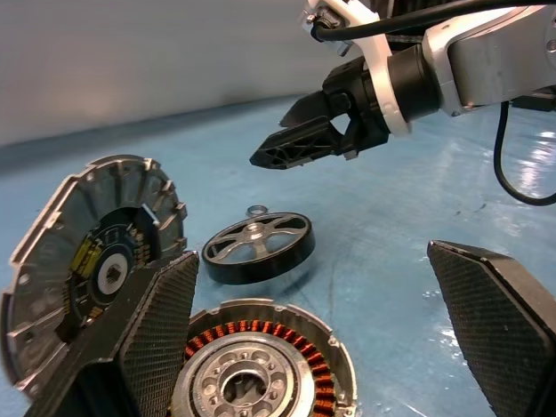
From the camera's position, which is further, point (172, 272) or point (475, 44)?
point (475, 44)

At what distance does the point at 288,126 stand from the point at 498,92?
0.14 meters

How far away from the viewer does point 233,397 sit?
14.9cm

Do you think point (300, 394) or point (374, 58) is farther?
point (374, 58)

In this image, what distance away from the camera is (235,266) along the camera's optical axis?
222 millimetres

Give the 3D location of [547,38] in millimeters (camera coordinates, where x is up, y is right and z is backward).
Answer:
(83, 132, -169)

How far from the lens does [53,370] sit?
4.28 inches

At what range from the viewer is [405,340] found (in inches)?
8.14

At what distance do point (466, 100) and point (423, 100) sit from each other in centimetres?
2.4

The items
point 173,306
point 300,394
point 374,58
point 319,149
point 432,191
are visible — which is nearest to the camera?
point 173,306

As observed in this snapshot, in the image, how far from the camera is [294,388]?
0.15m

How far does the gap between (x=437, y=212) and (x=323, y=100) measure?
0.569ft

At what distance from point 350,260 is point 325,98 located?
122mm

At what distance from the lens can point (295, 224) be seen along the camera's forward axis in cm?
26.2

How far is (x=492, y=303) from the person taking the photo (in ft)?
0.24

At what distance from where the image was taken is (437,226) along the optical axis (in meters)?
0.32

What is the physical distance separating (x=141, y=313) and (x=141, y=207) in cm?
8.6

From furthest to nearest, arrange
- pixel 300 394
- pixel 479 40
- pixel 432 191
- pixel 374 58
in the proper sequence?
pixel 432 191 > pixel 374 58 > pixel 479 40 > pixel 300 394

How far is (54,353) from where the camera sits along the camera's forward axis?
4.32 inches

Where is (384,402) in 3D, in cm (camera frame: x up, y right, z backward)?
(-9.7, 5.4, -17.4)

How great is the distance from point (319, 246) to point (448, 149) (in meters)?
0.30

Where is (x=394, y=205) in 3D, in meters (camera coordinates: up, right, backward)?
(0.003, 0.116, -0.348)

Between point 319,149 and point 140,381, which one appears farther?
point 319,149
